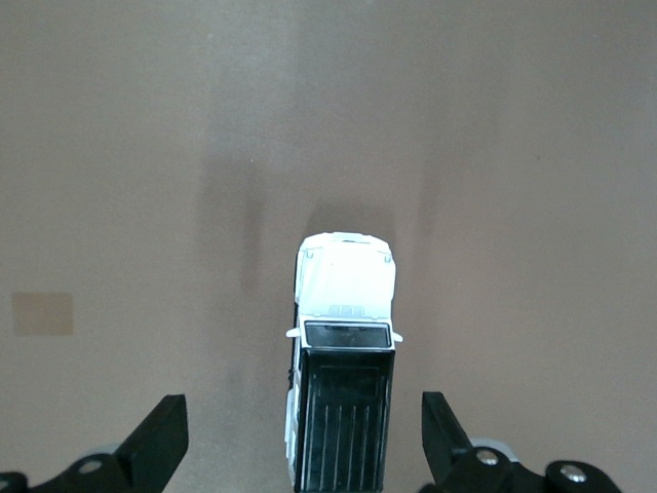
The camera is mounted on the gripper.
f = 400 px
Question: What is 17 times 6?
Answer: It's 102

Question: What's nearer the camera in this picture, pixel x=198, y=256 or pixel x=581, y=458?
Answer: Pixel x=198, y=256

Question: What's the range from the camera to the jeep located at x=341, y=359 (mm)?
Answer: About 176 mm

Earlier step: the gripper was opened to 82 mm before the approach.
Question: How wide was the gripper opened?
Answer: It was opened to 82 mm.

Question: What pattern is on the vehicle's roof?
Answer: Ridges

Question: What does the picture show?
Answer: A white and black toy vehicle sits on a plain brownish-grey surface between two black gripper fingers, seen from above.

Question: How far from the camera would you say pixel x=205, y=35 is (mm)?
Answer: About 206 mm

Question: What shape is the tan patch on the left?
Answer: It is roughly rectangular.

